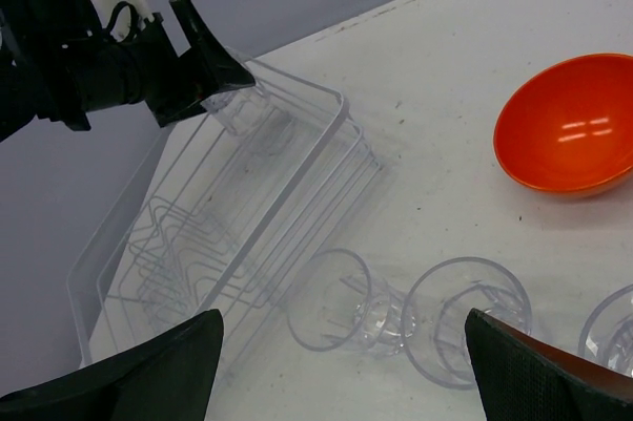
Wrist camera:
[request] Would the gripper still be short of the small round orange bowl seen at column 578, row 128 after advancing 270 millimeters in the direction it points? Reply YES or NO.
[reply] NO.
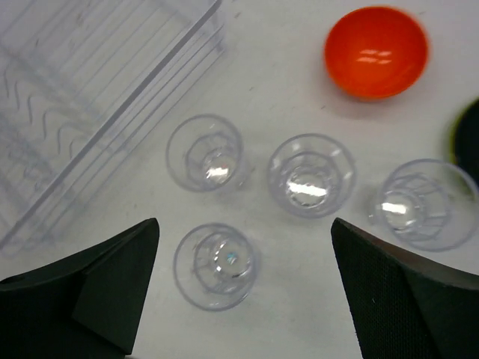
[request] Would the gripper still be short of the small round orange bowl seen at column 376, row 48 after advancing 450 millimeters in the direction it points? Reply YES or NO.
[reply] NO.
